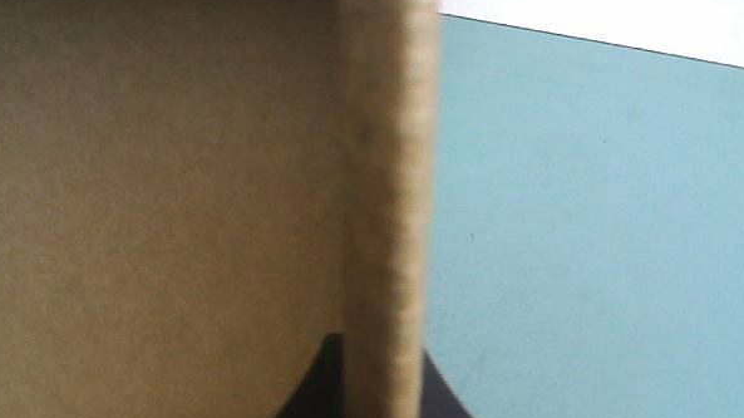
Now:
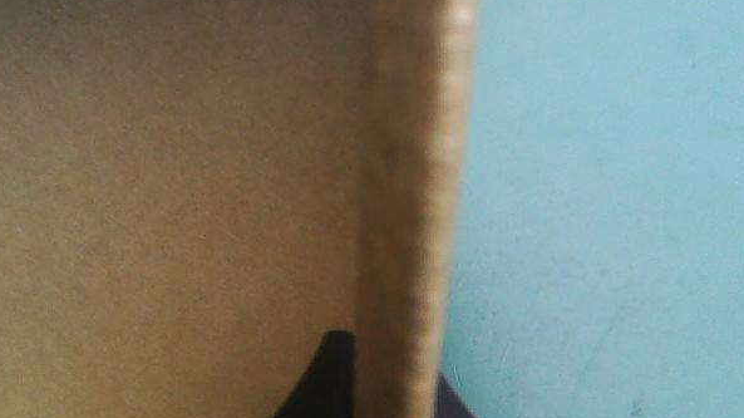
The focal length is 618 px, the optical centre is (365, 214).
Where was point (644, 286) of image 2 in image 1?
[501, 335]
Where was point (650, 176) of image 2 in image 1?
[510, 250]
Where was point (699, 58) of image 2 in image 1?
[550, 164]
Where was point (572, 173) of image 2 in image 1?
[451, 245]
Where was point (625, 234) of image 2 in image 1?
[489, 293]
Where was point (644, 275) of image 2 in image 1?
[502, 326]
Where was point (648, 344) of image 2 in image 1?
[502, 380]
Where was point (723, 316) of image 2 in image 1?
[560, 360]
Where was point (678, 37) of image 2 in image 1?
[535, 147]
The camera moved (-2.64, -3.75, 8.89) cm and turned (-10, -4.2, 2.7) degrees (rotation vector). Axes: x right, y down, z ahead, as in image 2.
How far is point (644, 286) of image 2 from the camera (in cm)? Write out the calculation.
Match in image 1: (501, 335)
Lens distortion: small
With the camera's turn undone = (501, 335) rotated by (10, 4.2, -2.7) degrees = (550, 219)
Shift in x = 550 − 644 = -94 px
Pixels from centre = 550 − 365 = 185 px
Depth = (focal length × move right − pixels from centre × move ahead) / shift = (618 × (-2.64) − 185 × 8.89) / (-94) = (-1631.52 − 1644.65) / (-94) = -3276.17 / (-94) = 34.9 cm
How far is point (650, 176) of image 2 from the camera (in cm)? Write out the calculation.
Match in image 1: (510, 250)
Lens distortion: small
With the camera's turn undone = (510, 250) rotated by (10, 4.2, -2.7) degrees = (559, 133)
Shift in x = 559 − 650 = -91 px
Pixels from centre = 559 − 365 = 194 px
Depth = (focal length × move right − pixels from centre × move ahead) / shift = (618 × (-2.64) − 194 × 8.89) / (-91) = (-1631.52 − 1724.66) / (-91) = -3356.18 / (-91) = 36.9 cm
